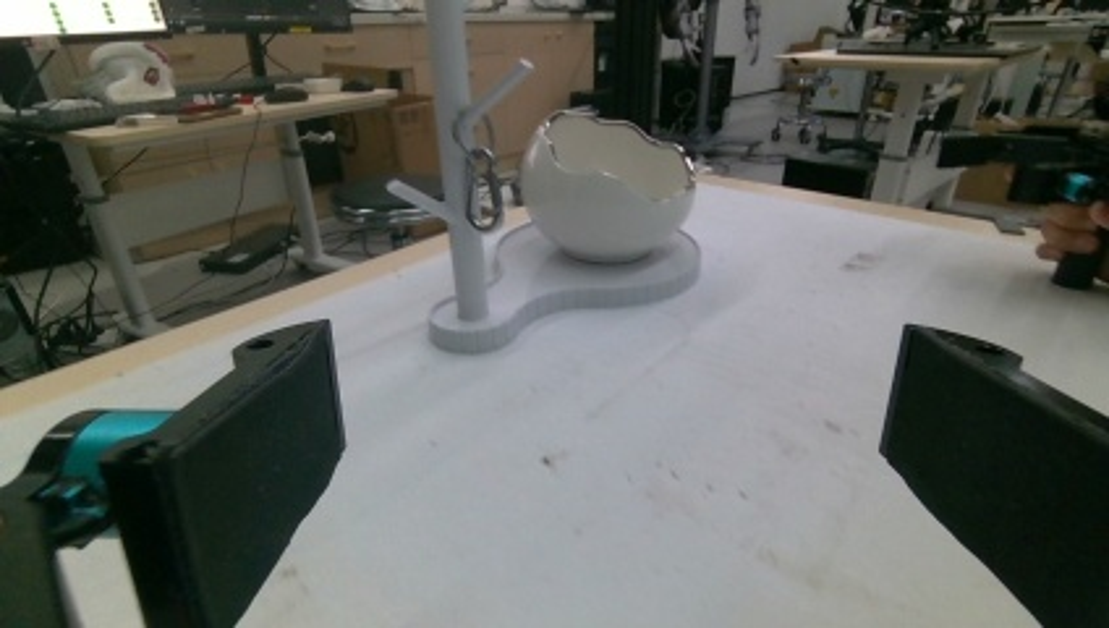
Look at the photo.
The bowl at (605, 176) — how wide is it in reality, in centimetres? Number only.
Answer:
12.4
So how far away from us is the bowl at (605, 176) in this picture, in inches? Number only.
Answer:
15.0
